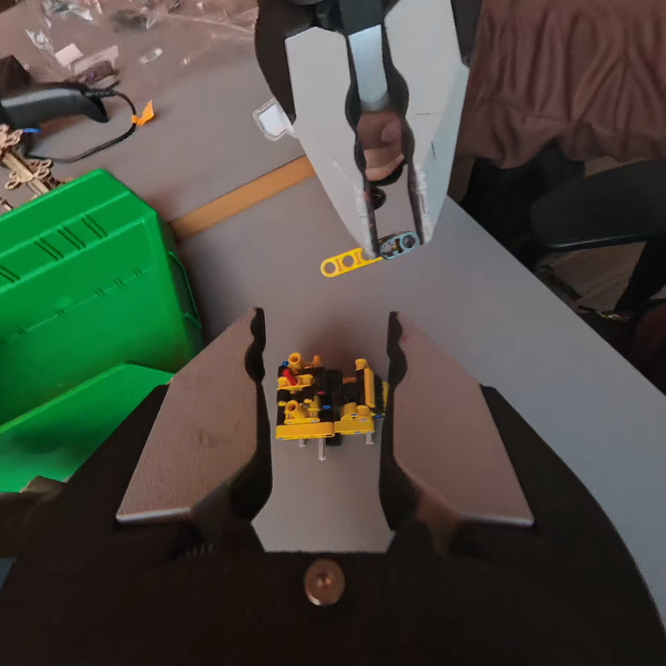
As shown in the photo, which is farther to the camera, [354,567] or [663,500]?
[663,500]

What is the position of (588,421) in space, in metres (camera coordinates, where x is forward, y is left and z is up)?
(0.217, -0.161, -0.056)

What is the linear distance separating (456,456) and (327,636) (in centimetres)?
4.2

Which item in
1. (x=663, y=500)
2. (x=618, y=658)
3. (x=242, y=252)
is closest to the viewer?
(x=618, y=658)

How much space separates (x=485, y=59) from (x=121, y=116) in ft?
1.67

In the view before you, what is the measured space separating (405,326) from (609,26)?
0.859ft

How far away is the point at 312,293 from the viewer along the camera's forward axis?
1.025 feet

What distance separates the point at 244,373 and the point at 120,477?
3.8 cm

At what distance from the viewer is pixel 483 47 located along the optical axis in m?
0.23

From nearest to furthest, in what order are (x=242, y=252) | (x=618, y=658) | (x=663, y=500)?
(x=618, y=658) < (x=663, y=500) < (x=242, y=252)

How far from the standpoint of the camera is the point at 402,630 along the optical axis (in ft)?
0.14

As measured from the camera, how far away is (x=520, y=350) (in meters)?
0.25

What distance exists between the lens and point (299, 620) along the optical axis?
0.04 meters

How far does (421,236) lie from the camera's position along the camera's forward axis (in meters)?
0.13

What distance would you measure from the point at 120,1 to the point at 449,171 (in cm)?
54.7

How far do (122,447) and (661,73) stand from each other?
0.36 m

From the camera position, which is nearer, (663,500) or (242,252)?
(663,500)

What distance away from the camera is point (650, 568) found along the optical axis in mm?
177

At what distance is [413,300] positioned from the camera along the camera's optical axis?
28.7cm

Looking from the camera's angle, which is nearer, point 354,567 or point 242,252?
point 354,567

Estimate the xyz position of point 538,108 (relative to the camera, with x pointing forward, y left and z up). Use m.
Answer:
(0.244, -0.142, 0.155)

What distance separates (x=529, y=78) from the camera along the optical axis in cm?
23.6

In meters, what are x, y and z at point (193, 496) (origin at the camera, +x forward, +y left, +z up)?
(0.064, 0.027, -0.031)
